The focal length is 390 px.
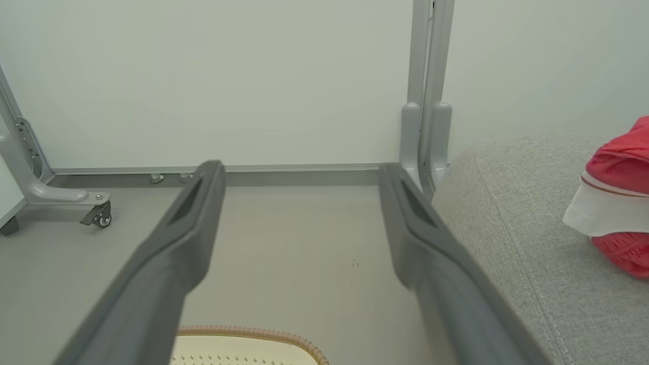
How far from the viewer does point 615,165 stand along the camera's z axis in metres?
0.270

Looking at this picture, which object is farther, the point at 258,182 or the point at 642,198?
the point at 258,182

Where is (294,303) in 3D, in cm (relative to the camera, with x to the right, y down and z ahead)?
(-5.7, 22.1, 73.7)

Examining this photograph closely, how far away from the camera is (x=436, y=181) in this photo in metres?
0.875

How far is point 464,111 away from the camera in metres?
0.876

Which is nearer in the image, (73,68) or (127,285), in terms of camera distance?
(127,285)

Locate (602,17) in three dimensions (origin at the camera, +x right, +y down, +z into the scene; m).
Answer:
(0.533, -0.316, 0.752)

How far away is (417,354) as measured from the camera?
654 mm

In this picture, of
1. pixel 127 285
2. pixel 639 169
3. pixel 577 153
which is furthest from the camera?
pixel 577 153

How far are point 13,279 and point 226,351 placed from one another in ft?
1.983

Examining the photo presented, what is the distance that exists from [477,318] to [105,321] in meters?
0.062

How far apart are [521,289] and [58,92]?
1.003m

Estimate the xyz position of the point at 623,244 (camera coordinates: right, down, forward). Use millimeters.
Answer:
(221, 45, 310)

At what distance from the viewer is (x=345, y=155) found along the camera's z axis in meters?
0.955

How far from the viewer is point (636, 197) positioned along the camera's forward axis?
28.4cm

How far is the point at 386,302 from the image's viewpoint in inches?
28.88

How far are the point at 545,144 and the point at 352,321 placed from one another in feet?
1.380

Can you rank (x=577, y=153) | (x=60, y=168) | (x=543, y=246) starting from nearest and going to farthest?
(x=543, y=246)
(x=577, y=153)
(x=60, y=168)

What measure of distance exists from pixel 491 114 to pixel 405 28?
279 millimetres

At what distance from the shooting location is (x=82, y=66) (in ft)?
2.701

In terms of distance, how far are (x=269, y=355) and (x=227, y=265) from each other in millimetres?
318

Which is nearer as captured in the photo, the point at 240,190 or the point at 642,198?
the point at 642,198

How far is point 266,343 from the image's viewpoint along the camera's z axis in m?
0.517
